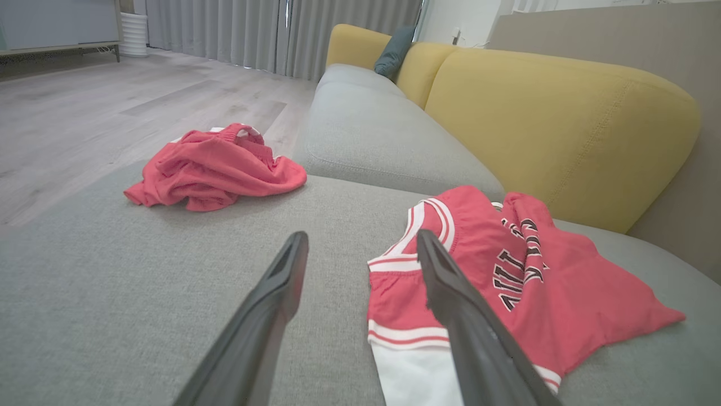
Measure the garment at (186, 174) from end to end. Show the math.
True size ≈ 17.7 cm
Edges: (127, 189), (272, 153)
Size in pixels = √((272 − 127)² + (189 − 153)²) = 149 px
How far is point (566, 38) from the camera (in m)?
1.044
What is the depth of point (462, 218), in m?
0.316
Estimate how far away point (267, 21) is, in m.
3.097
